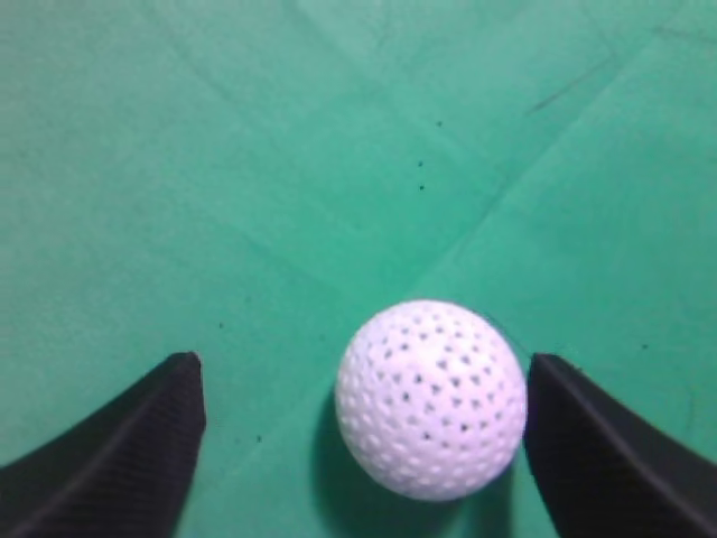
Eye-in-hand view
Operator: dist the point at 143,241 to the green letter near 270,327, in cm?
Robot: no green letter visible
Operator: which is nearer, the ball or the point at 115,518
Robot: the point at 115,518
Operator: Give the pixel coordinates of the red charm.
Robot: not in the image
